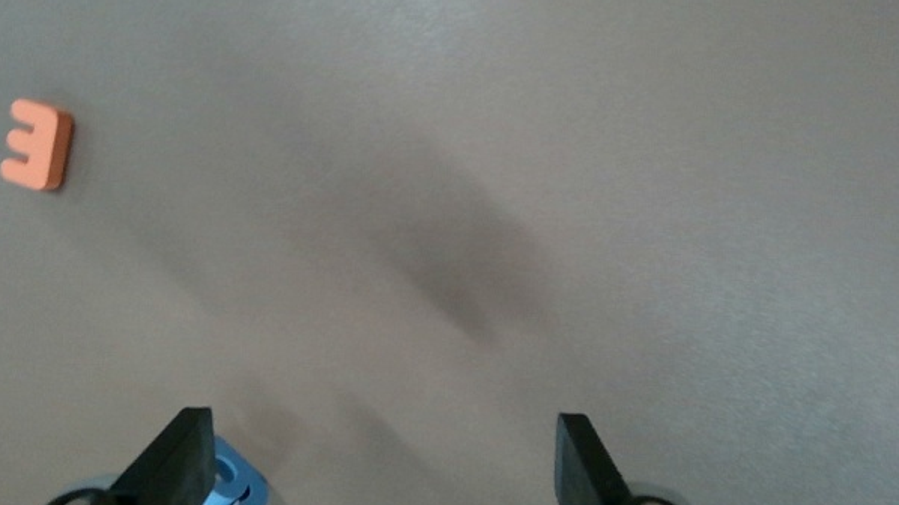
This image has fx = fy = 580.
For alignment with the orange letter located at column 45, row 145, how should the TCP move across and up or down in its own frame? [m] Left: 0.132 meters, then up: 0.085 meters.
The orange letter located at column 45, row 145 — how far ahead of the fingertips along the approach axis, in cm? 6.1 centimeters.
